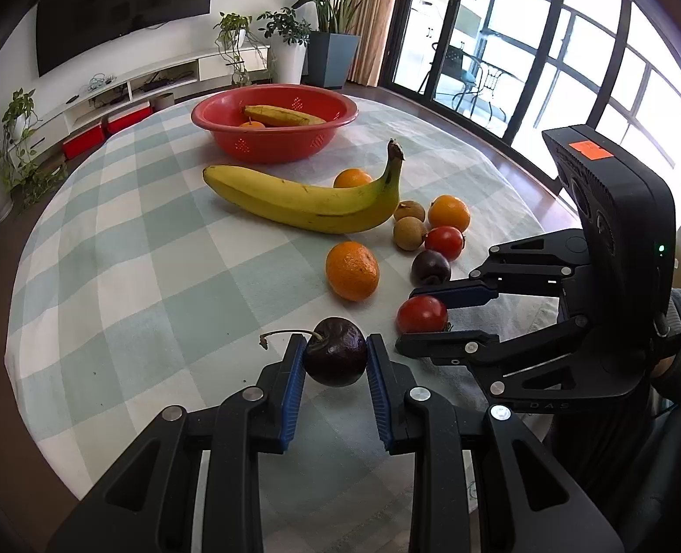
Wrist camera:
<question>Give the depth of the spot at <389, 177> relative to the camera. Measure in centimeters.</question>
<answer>18.7cm or so.</answer>
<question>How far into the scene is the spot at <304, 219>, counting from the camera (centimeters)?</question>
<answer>Estimated at 21.3cm.</answer>
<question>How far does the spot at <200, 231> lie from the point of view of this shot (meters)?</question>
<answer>Approximately 0.210m.</answer>
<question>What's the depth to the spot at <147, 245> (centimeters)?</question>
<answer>Around 19.1cm.</answer>
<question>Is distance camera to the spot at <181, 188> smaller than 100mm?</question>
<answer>no</answer>
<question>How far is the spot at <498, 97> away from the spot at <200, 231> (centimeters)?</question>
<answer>I'd say 272.9cm.</answer>
